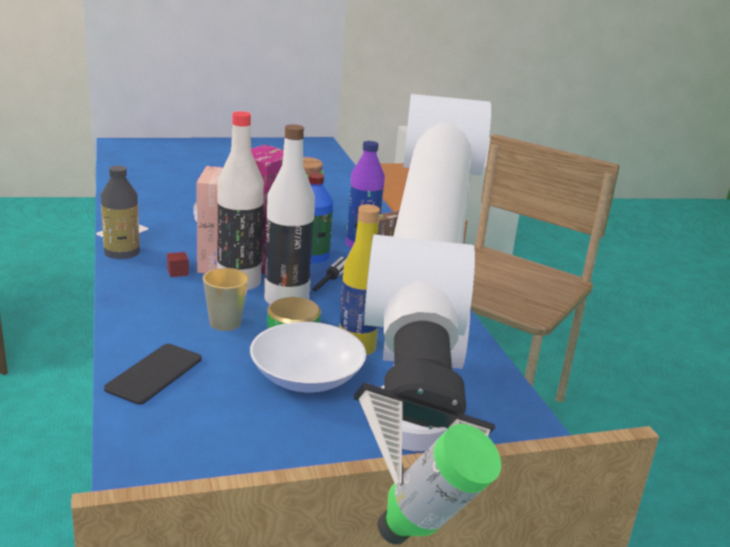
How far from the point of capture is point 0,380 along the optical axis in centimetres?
270.0

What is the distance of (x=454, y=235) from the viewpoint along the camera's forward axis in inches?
34.46

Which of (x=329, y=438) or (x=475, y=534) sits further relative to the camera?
(x=329, y=438)

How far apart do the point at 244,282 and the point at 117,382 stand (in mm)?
264

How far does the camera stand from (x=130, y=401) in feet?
3.670

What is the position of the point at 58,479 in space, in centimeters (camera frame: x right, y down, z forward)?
(-84.7, 57.2, 230.2)

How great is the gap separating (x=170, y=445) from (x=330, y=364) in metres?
0.284

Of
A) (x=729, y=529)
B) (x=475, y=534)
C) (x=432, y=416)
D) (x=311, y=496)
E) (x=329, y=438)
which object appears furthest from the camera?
(x=729, y=529)

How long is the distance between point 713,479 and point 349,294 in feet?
5.882

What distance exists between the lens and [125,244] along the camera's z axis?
4.915 ft

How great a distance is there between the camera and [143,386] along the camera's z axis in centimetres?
114.4

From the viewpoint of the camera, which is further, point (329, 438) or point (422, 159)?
point (329, 438)

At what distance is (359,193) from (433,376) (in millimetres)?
893

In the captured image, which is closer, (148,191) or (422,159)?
(422,159)

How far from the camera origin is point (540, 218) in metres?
2.675

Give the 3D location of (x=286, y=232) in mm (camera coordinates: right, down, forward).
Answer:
(-125, -65, 1332)

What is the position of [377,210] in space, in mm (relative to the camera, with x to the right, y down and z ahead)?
(18, -91, 1198)

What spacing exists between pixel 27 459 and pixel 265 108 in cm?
120.3

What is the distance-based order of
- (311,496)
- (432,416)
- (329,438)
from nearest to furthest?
(432,416), (311,496), (329,438)

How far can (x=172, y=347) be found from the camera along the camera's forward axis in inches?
48.74

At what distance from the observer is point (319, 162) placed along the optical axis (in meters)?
1.657

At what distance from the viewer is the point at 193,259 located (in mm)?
1532

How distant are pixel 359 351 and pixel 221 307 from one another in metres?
0.234
